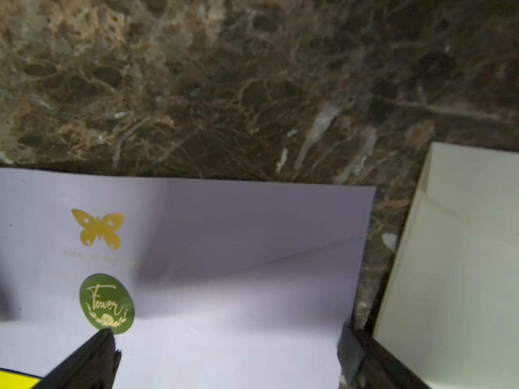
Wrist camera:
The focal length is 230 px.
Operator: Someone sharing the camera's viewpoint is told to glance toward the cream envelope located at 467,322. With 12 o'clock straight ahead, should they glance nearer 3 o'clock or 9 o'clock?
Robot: 3 o'clock
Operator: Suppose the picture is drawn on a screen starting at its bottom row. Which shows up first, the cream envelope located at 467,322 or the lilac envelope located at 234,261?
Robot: the cream envelope
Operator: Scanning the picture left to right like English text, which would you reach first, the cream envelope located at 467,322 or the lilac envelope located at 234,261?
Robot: the lilac envelope
